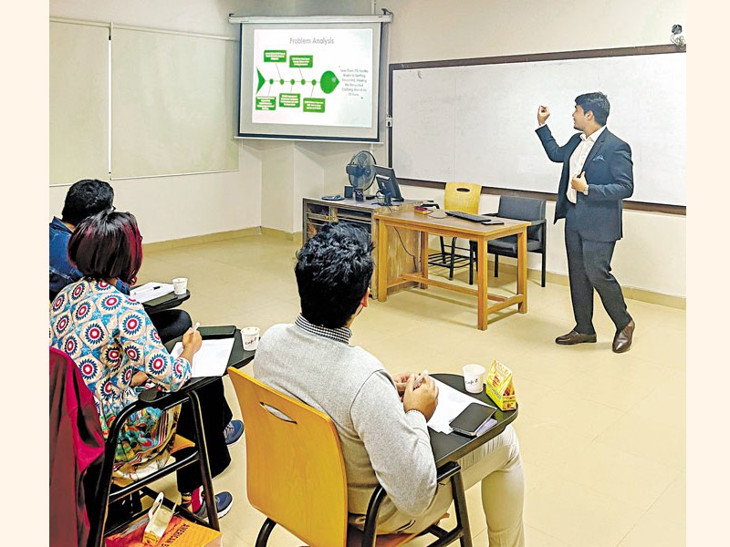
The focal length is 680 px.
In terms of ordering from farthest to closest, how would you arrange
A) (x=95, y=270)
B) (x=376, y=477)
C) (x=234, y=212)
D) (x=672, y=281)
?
1. (x=234, y=212)
2. (x=672, y=281)
3. (x=95, y=270)
4. (x=376, y=477)

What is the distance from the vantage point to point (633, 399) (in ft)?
11.1

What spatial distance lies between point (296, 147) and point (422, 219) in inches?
112

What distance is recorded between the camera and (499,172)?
5956 millimetres

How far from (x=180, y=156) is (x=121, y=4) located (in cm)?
150

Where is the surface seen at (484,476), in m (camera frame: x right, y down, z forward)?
(0.32, 0.55, 1.83)

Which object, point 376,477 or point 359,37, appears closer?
point 376,477

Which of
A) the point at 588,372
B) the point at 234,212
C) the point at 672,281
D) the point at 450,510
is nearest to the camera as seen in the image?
the point at 450,510

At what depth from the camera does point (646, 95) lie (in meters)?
4.97

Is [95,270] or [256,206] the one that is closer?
[95,270]

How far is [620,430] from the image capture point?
10.0 feet

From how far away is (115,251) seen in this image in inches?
76.8

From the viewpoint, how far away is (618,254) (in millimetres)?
5371

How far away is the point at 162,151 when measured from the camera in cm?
680

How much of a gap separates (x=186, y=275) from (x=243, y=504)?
12.3ft

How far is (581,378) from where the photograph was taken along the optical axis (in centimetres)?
365

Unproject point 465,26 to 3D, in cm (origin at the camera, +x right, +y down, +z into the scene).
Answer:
(89, -219, 602)

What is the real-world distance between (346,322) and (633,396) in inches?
92.0

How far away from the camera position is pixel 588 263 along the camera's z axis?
3999mm

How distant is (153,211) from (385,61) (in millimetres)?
2745

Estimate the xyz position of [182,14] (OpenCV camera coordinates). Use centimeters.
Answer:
(-180, -255, 670)

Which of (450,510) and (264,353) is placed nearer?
(264,353)

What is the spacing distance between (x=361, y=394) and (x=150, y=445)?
0.83 metres
